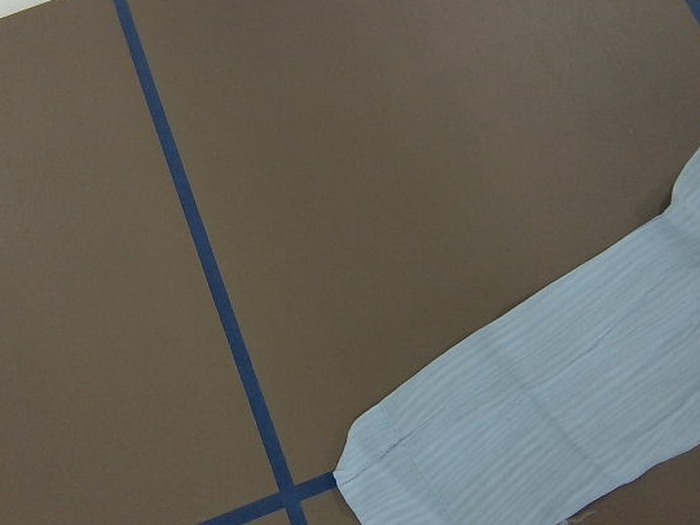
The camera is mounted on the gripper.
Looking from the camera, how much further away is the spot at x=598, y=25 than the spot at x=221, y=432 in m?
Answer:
0.06 m
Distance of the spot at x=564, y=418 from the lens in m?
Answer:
0.39 m
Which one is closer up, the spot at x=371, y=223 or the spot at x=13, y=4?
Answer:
the spot at x=371, y=223
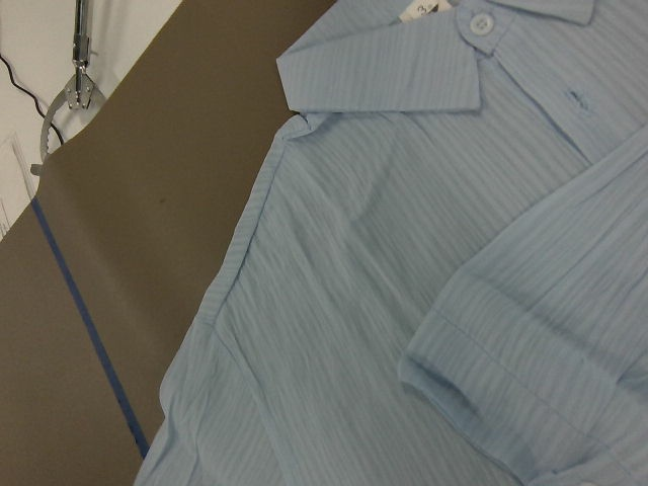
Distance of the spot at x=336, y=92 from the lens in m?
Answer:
0.31 m
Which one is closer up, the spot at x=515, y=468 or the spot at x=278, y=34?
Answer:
the spot at x=515, y=468
